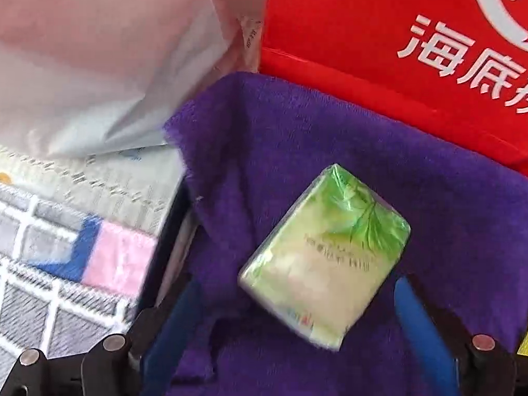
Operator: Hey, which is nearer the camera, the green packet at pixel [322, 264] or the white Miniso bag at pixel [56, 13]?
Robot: The white Miniso bag.
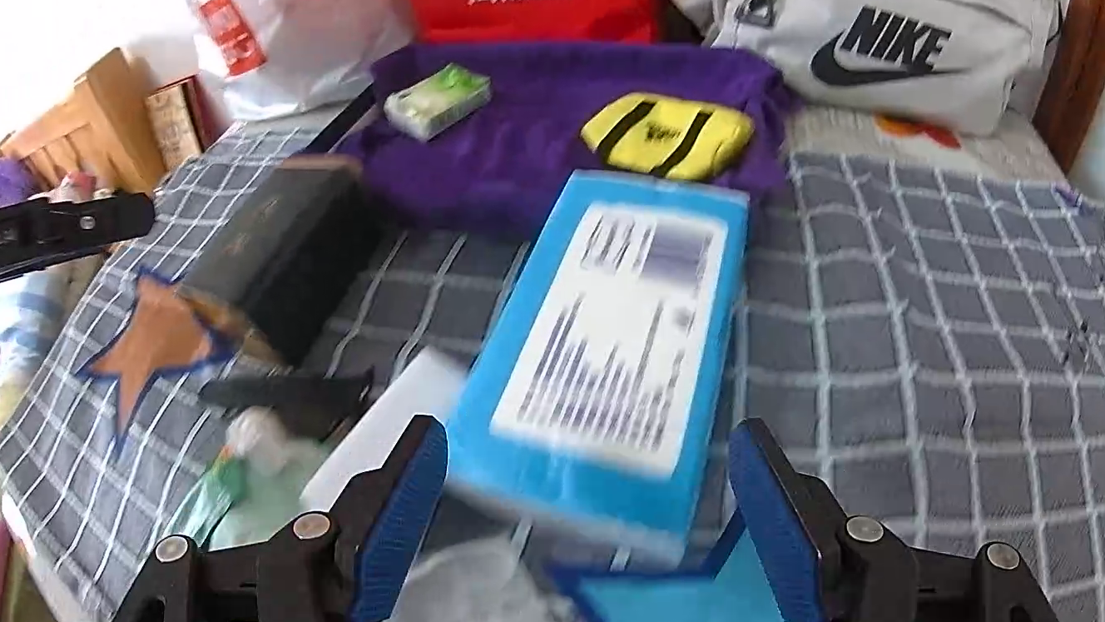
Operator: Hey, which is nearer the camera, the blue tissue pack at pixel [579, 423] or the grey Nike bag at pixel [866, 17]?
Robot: The blue tissue pack.
